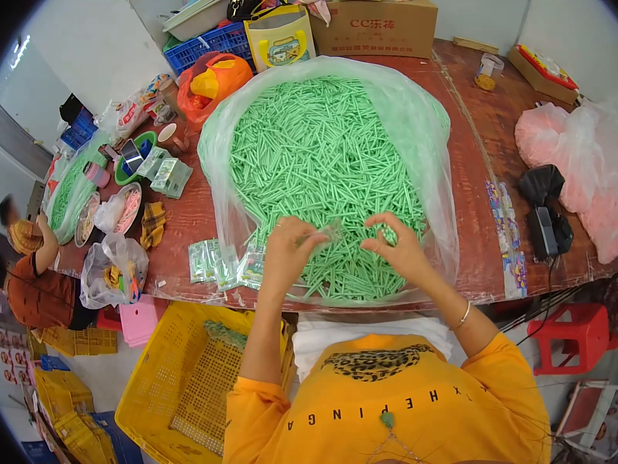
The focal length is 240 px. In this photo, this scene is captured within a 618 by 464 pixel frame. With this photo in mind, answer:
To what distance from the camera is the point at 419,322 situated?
539mm

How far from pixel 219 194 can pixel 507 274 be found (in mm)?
697

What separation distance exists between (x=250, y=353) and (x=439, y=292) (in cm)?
32.0

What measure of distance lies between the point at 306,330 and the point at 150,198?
681mm

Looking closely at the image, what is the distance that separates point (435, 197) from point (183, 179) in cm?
69.6

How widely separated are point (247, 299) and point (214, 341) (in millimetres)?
586

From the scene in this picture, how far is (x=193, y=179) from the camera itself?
0.698m

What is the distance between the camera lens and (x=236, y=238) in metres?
0.533

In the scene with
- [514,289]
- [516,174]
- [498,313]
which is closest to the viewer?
[514,289]

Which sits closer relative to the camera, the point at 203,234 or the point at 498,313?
the point at 203,234

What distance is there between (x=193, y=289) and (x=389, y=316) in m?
0.498

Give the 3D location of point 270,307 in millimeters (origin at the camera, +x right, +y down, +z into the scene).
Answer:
(-59, 114, 346)

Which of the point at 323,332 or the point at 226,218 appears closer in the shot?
the point at 226,218

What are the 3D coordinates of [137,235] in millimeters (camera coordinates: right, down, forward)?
(-585, 5, 655)

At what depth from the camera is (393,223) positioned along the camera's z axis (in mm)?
351

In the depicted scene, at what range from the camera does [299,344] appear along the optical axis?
0.599 metres

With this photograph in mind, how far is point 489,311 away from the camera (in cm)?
100.4

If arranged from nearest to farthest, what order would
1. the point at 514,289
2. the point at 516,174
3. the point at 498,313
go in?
1. the point at 514,289
2. the point at 516,174
3. the point at 498,313

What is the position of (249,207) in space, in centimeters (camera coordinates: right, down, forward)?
(-12.9, -5.3, 50.6)

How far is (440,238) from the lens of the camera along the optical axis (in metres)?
0.390

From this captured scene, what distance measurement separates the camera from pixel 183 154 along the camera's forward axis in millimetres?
726

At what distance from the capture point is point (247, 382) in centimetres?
33.0

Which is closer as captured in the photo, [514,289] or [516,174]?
[514,289]
